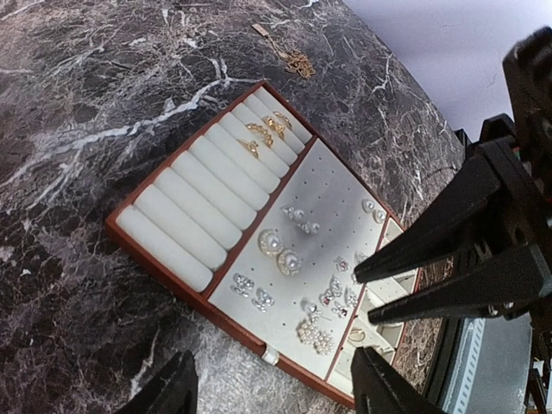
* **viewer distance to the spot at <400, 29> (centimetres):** 46.2
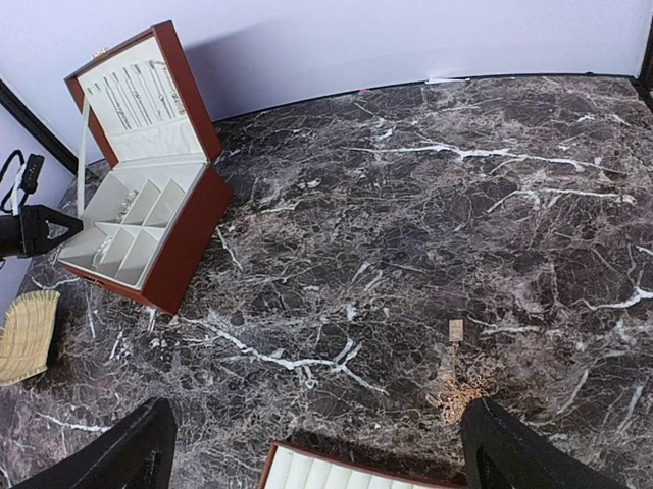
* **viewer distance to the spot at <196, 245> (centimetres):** 38.5
